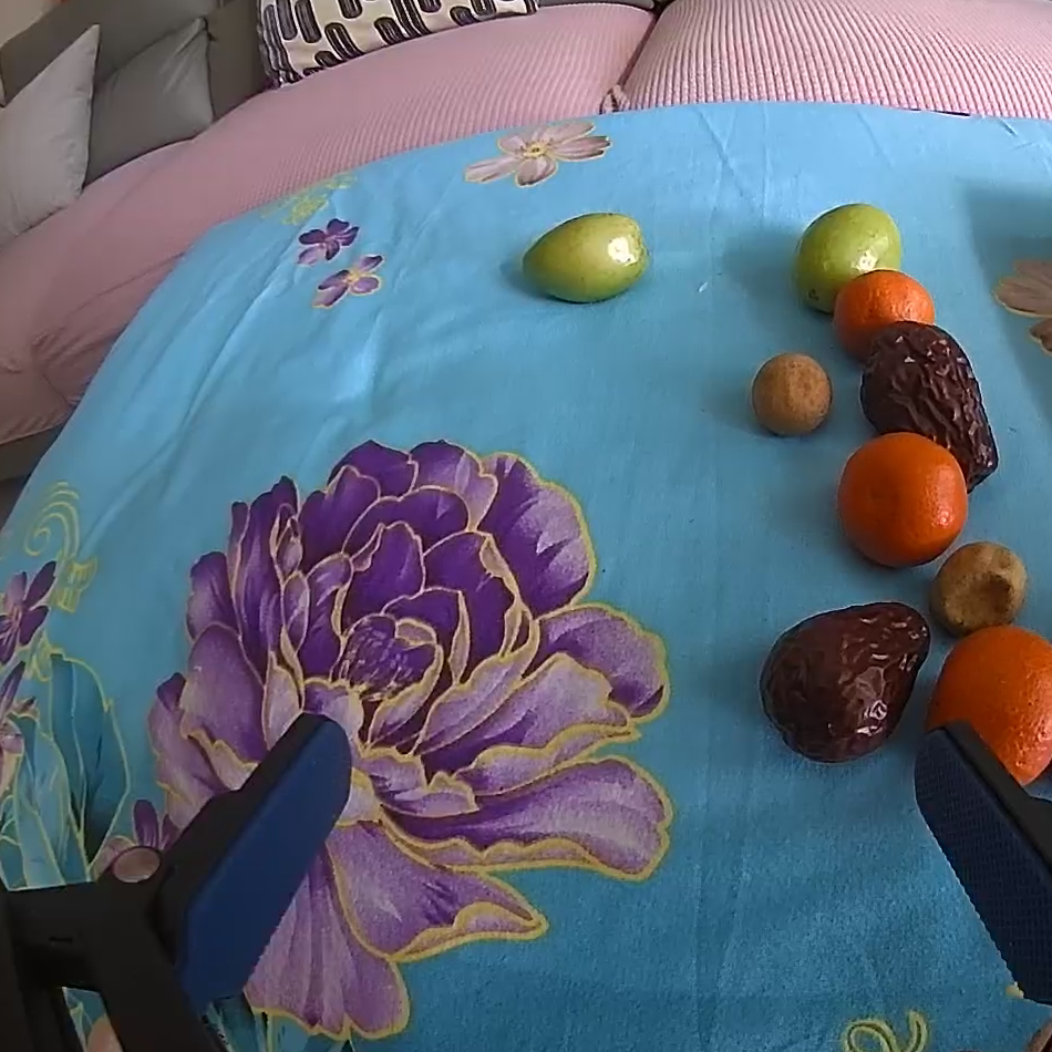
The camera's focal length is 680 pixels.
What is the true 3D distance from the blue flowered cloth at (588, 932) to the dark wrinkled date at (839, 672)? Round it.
~8 cm.
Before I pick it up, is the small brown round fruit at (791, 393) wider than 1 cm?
Yes.
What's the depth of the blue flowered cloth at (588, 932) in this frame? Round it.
~13 cm.
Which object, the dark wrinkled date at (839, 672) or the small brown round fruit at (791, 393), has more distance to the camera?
The small brown round fruit.
